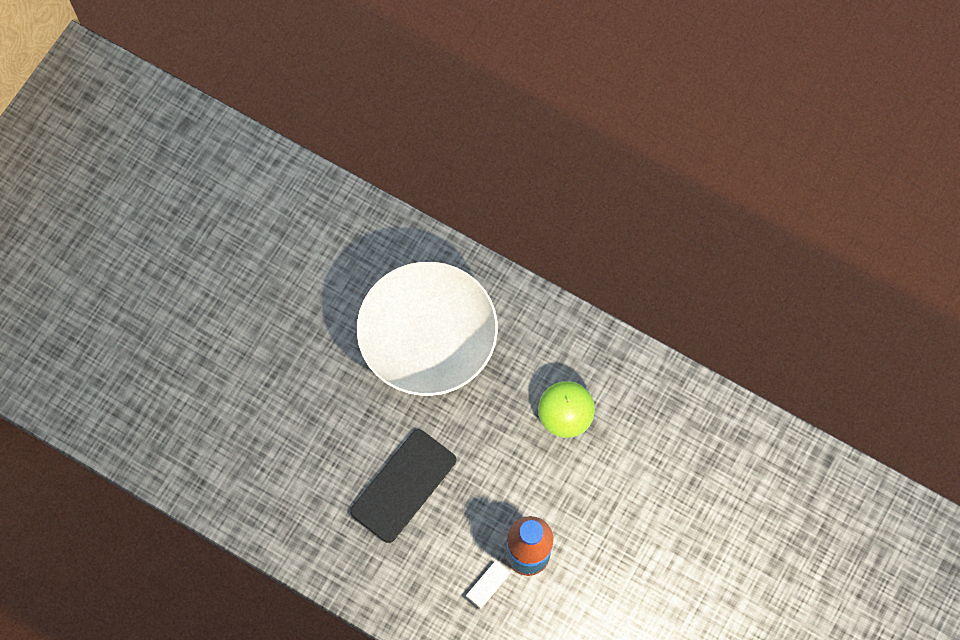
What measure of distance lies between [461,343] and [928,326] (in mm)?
1151

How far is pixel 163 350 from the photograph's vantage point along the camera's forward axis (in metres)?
2.406

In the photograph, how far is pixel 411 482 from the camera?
233.7 cm

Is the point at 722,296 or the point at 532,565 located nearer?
the point at 532,565

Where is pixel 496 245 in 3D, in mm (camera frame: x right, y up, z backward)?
(31, 142, -3212)

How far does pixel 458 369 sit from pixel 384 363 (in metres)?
0.105

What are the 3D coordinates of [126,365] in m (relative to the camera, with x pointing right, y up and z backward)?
(-0.502, -0.065, -2.399)

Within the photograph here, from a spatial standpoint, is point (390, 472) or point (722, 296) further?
point (722, 296)

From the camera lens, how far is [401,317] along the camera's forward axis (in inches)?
95.07

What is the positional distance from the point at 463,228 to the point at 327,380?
890mm

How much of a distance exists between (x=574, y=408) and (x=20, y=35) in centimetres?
97.2

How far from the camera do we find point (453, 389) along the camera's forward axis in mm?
2321

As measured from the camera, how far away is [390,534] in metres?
2.313

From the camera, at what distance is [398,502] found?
2328mm

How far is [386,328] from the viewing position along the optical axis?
240.4cm

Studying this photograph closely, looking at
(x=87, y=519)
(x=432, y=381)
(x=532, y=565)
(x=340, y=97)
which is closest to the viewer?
(x=532, y=565)

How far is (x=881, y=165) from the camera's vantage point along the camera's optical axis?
3.265m
